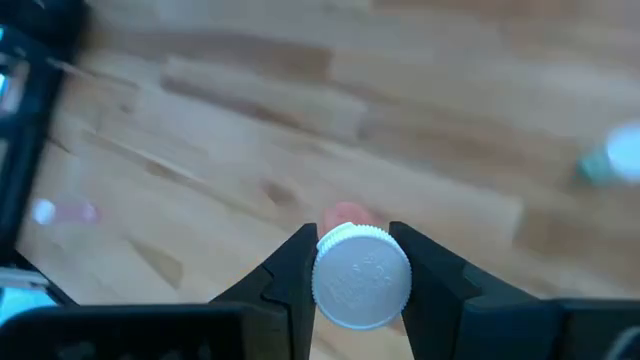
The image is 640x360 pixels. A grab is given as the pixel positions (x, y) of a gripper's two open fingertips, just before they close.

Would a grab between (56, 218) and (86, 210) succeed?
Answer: Yes

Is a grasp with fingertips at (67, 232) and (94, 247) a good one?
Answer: No

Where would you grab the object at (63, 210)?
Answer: [[69, 230], [71, 194]]

